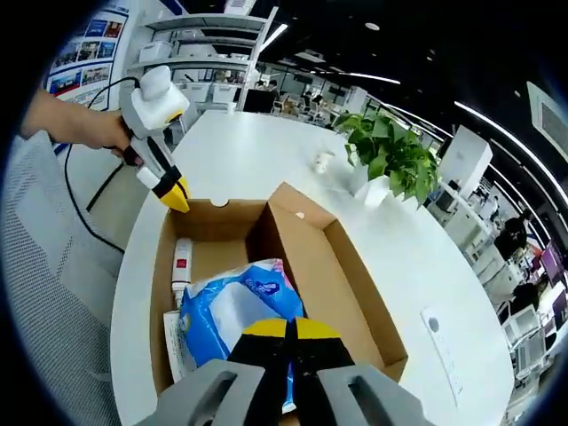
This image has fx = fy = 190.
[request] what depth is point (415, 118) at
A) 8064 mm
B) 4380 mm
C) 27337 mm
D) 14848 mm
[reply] B)
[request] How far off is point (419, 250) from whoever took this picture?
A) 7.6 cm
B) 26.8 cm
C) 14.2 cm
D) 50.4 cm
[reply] D)
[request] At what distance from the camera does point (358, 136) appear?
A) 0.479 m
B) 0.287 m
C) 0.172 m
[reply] A)
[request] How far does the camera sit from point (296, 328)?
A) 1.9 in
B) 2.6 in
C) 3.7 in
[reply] C)
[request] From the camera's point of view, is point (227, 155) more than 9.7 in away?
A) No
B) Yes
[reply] B)
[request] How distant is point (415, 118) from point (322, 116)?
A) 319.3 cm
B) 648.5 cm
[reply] A)
